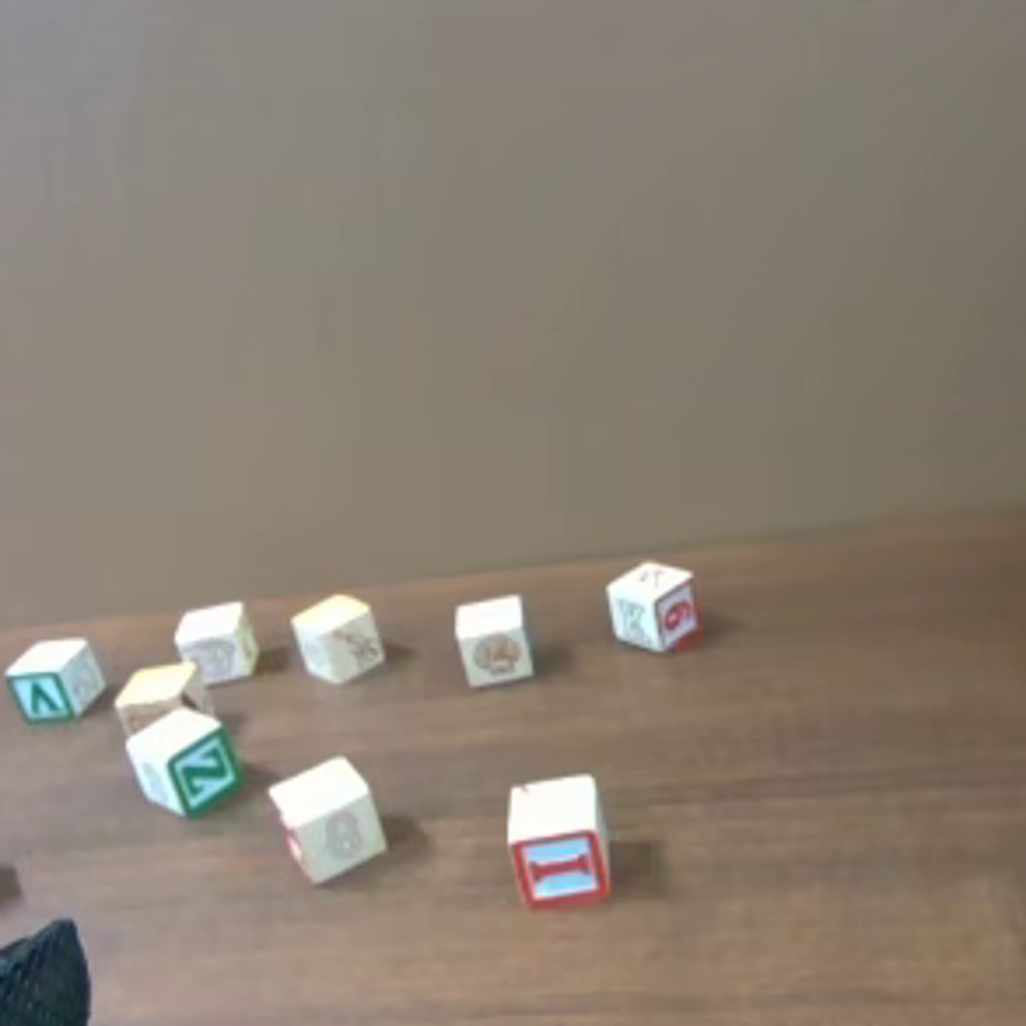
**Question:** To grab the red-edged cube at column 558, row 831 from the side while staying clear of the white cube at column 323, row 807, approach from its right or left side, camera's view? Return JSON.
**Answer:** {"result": "right"}

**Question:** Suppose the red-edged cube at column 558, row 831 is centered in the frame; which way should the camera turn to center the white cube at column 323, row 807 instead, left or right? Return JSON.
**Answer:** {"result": "left"}

